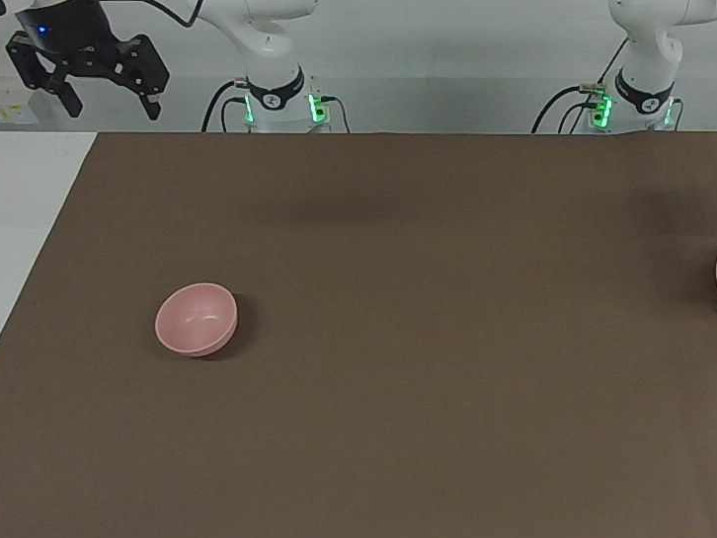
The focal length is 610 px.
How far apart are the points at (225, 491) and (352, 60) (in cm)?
136.6
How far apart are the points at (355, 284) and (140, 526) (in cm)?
45.3
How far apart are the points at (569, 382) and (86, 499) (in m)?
0.696
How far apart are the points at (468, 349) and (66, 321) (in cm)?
64.8
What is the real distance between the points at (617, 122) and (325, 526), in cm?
102.5
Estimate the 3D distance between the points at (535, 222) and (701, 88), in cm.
117.9
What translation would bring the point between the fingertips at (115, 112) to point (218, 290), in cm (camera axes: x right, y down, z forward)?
2.3, 22.9, 26.0
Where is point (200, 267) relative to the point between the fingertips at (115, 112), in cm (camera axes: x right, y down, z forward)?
-3.6, 19.4, 33.5
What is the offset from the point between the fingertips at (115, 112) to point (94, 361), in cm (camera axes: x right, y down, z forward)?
-15.8, 33.7, 23.0
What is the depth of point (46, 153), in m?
1.195
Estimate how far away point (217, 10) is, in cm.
112.3
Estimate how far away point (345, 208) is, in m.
1.125
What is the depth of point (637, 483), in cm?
84.1
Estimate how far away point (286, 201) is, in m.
1.136
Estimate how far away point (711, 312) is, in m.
0.997
